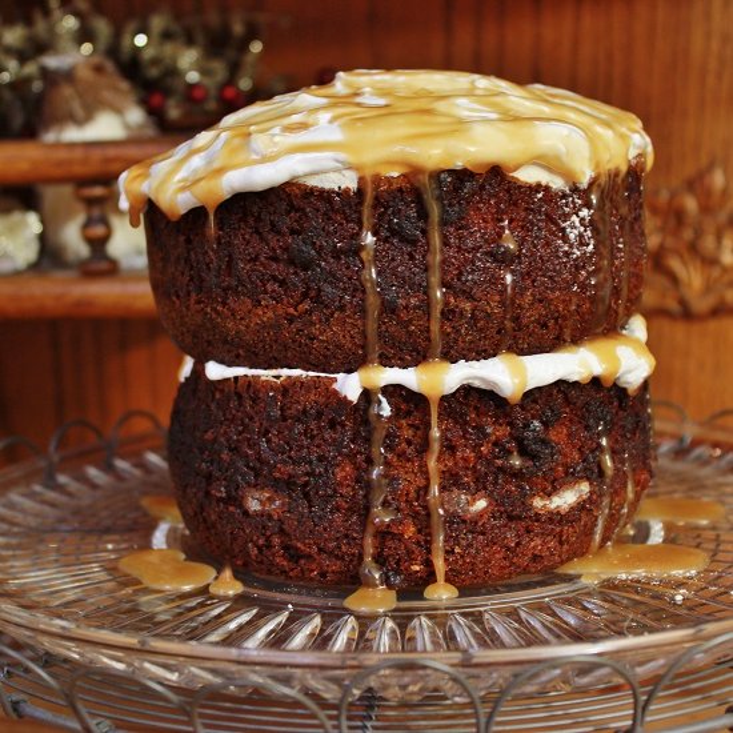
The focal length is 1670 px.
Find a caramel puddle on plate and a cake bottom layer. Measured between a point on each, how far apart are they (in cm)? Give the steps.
Caramel puddle on plate: pixel (637, 561), depth: about 58.1 cm
Cake bottom layer: pixel (321, 464), depth: about 56.0 cm
Gap across the image: about 11.4 cm
Depth gap = 58.1 - 56.0 = 2.1 cm
Distance = sqrt(gap across the image^2 + depth gap^2) = sqrt(11.4^2 + 2.1^2) = 11.6 cm
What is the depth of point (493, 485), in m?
0.561
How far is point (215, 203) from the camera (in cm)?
54.7
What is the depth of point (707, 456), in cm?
73.2
